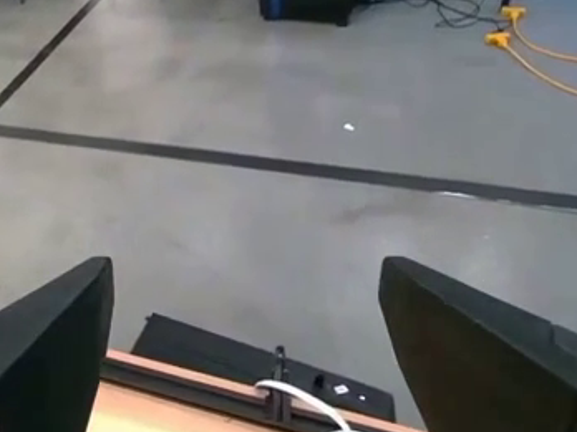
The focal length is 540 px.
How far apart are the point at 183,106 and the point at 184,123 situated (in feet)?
0.386

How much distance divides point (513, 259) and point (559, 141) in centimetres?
64.2

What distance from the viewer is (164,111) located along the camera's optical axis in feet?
7.523

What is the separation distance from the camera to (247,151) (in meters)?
2.109

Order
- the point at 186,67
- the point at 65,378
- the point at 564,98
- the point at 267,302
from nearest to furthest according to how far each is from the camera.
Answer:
the point at 65,378, the point at 267,302, the point at 564,98, the point at 186,67

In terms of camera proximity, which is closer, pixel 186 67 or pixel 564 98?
pixel 564 98

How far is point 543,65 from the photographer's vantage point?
2497 millimetres

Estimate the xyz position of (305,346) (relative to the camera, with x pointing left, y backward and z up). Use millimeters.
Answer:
(-41, -1540, -362)

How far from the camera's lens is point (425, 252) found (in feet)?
5.838

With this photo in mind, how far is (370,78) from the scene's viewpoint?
2446 mm

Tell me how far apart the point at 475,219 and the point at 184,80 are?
1389 mm

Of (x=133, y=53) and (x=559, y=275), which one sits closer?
(x=559, y=275)

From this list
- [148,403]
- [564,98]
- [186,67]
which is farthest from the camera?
[186,67]

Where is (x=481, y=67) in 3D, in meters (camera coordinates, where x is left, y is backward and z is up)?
(-0.837, -2.494, 0.661)

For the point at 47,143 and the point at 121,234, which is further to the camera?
the point at 47,143

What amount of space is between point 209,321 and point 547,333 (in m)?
1.554

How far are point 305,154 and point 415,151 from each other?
406mm

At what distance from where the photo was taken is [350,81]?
242.7 cm

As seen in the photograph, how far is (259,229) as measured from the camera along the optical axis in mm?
1830

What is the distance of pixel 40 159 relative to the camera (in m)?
2.069

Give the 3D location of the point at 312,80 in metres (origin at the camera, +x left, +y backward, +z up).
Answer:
(-0.100, -2.442, 0.614)

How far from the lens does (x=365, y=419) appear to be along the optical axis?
538mm

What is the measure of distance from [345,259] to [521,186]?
70.2 centimetres
